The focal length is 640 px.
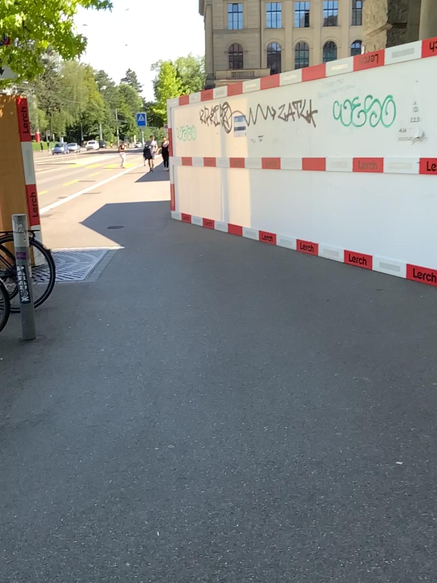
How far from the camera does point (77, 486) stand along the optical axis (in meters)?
2.76

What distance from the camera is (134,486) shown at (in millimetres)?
2737

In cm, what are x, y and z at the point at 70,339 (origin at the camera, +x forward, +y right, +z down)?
(474, -109, 35)

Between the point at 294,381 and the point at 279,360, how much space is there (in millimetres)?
362

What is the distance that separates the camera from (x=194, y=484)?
8.99 feet

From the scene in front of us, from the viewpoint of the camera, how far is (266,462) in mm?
2891

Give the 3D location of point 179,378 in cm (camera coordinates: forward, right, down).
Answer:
(393, -24, 53)

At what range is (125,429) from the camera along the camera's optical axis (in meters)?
3.28

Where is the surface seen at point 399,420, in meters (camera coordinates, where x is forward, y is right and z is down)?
(3.25, 0.90, 0.64)

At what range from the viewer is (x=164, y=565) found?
2233 mm

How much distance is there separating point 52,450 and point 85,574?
3.19 ft

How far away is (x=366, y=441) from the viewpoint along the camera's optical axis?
3.05 meters

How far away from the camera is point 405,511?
8.17 feet

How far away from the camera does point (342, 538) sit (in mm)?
2342
